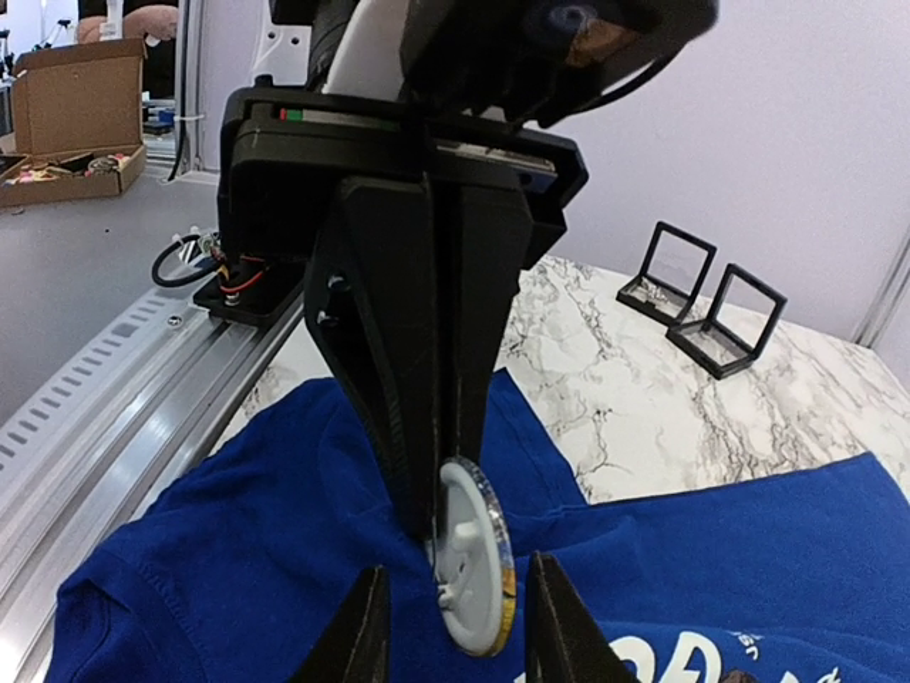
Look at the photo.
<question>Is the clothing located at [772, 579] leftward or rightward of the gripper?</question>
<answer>right</answer>
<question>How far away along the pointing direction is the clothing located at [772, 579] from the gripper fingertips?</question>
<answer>6.5 centimeters</answer>
